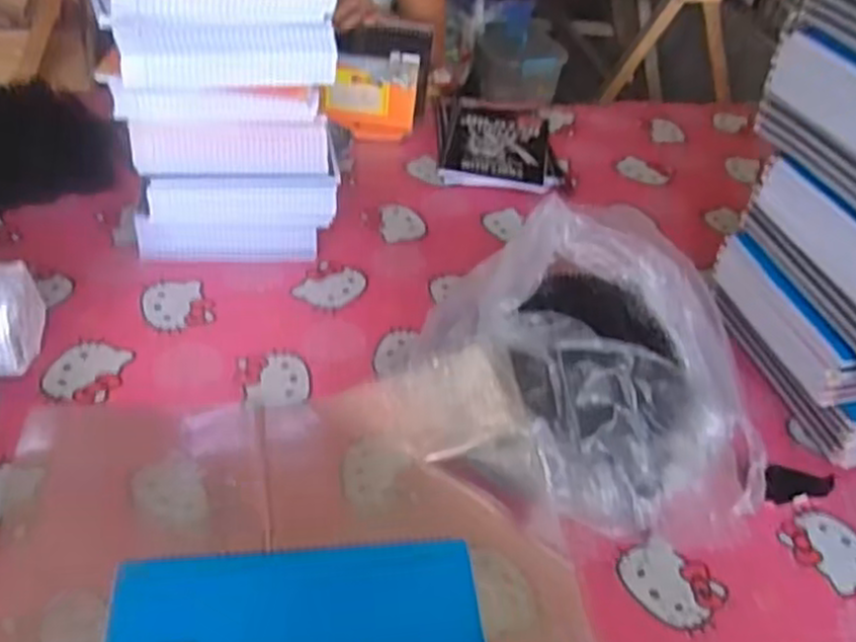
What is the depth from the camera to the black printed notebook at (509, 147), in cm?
115.9
